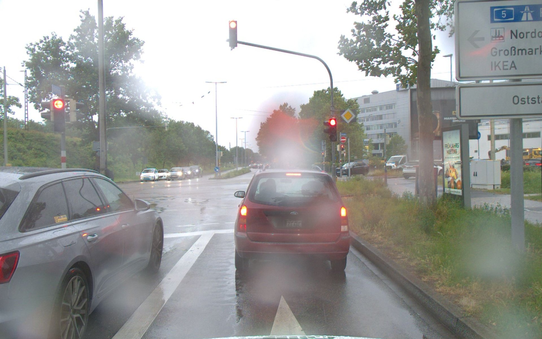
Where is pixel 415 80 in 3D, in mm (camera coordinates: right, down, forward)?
(2169, -1265, 7047)

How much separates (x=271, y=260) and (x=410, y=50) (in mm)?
3689

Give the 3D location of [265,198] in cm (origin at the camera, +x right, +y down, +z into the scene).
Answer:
(-14, 41, 619)

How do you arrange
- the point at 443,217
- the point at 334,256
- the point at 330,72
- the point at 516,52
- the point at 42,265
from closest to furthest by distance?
the point at 42,265 < the point at 334,256 < the point at 516,52 < the point at 443,217 < the point at 330,72

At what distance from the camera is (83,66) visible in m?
59.5

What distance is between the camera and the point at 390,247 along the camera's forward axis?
7.85 meters

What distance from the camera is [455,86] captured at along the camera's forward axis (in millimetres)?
6945

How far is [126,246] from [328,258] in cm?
259

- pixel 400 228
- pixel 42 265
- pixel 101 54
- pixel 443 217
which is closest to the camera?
pixel 42 265

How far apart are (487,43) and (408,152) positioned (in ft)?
6.19

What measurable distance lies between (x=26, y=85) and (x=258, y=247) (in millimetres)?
67054

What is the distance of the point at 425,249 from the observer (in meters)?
7.14

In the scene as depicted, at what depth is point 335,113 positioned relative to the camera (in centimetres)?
1687

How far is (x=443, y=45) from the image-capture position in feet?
22.7

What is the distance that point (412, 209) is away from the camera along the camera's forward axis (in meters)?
10.7

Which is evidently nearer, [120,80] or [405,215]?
[405,215]

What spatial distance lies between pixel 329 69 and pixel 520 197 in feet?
27.2

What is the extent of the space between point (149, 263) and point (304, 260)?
2.03 metres

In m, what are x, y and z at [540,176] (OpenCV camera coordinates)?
(12.08, 0.45, 20.81)

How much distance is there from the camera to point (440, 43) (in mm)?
6895

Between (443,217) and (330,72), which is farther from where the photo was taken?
(330,72)

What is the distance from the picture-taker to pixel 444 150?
7.04 m
